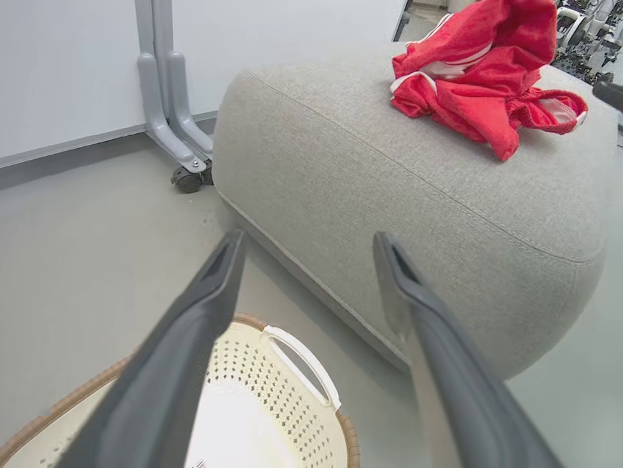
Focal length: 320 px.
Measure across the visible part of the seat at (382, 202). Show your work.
Real size ≈ 53.8 cm
Endpoints: (215, 184), (609, 227)
Size in pixels = √((609 − 215)² + (227 − 184)²) = 396 px
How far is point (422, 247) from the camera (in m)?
0.337
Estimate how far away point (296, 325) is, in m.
0.545
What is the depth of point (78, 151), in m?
0.736
